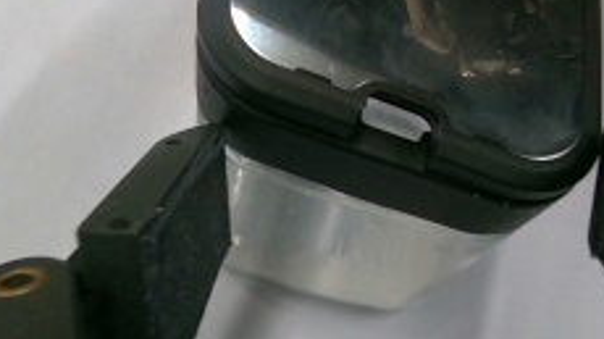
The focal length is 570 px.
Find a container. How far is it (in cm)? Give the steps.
Position in the image: (397, 30)
Endpoints: (198, 73), (597, 73)
Size in the image = 597 - 198 = 399 px
Actual size: about 6.5 cm
Distance = focal length * actual size / size in the image = 570 * 6.5 / 399 = 9.3 cm
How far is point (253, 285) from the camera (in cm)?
16.0
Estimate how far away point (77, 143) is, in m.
0.167
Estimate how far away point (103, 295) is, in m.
0.068
